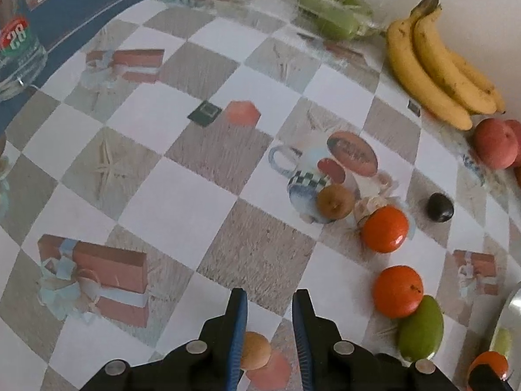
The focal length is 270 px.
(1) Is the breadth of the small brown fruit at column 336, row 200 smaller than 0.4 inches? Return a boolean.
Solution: false
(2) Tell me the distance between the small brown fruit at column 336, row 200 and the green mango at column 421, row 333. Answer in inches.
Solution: Roughly 4.8 inches.
